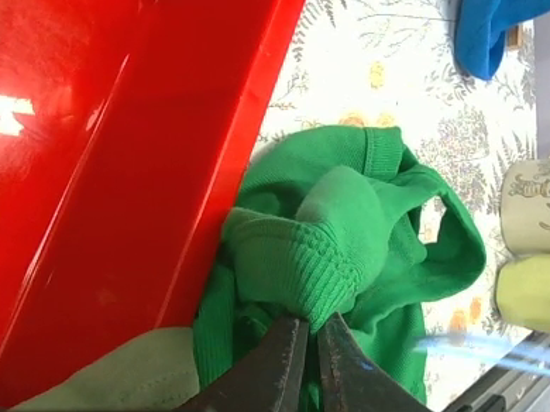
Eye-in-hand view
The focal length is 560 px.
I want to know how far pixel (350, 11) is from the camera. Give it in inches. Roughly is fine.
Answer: 14 in
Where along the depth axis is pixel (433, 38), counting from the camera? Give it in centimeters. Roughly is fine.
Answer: 45 cm
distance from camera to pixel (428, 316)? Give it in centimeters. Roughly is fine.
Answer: 44 cm
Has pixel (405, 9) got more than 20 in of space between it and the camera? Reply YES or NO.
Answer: NO
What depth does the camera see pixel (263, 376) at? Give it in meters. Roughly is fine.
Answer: 0.09 m
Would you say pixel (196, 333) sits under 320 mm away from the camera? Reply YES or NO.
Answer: YES
